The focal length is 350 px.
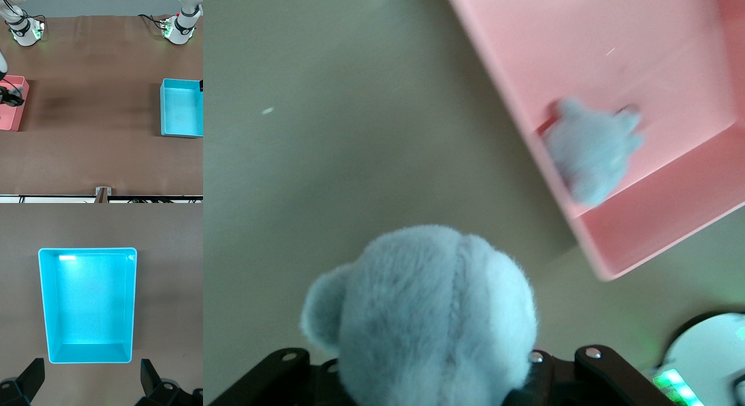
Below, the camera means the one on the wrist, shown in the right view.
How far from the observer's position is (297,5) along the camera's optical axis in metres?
0.28

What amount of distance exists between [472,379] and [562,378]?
0.092 ft

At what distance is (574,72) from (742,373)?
1.546ft

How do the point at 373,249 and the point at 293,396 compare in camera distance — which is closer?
the point at 293,396

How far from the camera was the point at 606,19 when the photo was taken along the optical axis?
319mm

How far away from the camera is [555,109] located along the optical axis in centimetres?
34.9

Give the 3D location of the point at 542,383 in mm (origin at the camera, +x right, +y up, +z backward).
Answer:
(20, -52, -100)

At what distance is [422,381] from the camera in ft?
0.31

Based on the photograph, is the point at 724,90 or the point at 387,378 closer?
the point at 387,378

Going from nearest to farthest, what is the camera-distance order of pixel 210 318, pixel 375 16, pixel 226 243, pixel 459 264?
pixel 459 264
pixel 375 16
pixel 226 243
pixel 210 318

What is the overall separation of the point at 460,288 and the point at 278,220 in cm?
31.3

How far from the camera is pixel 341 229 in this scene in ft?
1.22

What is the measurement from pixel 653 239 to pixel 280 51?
377mm

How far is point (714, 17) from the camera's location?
33.3 centimetres

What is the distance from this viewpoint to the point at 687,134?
38.8 cm

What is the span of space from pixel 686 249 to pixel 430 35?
16.78 inches

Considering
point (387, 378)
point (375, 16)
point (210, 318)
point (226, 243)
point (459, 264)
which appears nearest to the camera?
point (387, 378)

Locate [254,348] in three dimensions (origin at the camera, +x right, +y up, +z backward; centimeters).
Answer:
(-26.3, -17.5, -42.6)

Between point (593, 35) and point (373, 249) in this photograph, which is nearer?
point (373, 249)

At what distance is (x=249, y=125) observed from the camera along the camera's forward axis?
31.3 centimetres

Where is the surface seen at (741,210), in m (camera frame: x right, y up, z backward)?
(0.360, -0.011, -0.456)

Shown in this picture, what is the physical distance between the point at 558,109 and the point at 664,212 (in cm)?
15.5

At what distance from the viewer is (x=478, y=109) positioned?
33.7cm
